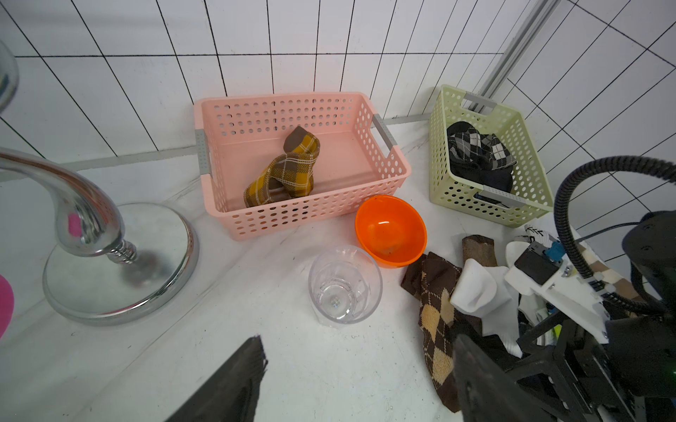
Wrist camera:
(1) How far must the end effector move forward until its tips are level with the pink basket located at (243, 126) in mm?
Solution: 377 millimeters in the pointing direction.
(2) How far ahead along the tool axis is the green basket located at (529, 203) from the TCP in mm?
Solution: 305 millimeters or so.
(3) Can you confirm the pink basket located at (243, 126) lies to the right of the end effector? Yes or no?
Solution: no
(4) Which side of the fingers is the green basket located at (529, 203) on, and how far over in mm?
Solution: I'd say 306 millimeters right.
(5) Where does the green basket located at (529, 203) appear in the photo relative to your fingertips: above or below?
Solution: The green basket located at (529, 203) appears above the fingertips in the photo.
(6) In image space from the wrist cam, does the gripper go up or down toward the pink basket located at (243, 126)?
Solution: Direction: up.
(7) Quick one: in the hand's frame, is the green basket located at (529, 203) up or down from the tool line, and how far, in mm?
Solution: The gripper should go 82 millimeters down.
